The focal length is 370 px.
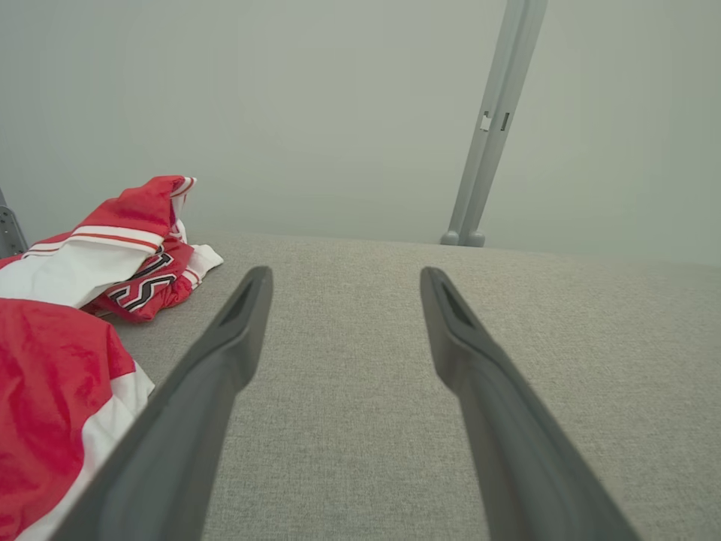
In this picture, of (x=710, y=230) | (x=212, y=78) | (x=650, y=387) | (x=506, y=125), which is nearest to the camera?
(x=650, y=387)

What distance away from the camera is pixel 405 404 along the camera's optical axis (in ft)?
0.88

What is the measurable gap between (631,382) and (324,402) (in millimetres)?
253

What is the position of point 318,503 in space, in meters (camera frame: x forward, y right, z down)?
(0.209, -0.024, 0.133)

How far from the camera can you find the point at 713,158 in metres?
0.77

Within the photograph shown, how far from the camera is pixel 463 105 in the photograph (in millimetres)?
670

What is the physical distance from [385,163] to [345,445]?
22.67 inches

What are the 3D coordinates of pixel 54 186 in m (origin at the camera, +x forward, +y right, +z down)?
(0.659, -0.600, -0.164)

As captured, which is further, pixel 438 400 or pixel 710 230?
pixel 710 230

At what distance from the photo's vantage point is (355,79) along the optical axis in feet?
2.06

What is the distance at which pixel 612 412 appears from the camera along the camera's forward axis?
284 mm

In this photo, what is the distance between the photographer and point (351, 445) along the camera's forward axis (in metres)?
0.24

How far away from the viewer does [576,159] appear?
0.75 metres

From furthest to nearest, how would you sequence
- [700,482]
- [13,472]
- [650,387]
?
1. [650,387]
2. [700,482]
3. [13,472]

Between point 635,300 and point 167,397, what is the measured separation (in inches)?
19.56

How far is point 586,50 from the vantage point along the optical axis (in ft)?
2.11

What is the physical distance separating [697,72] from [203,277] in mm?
920

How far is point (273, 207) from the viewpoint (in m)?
0.73

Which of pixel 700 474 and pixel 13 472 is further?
pixel 700 474

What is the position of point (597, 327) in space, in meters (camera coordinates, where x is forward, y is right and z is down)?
(0.369, 0.230, 0.055)

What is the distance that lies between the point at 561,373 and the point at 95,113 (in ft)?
2.58

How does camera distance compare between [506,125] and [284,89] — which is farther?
[506,125]

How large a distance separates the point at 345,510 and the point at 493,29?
709 millimetres
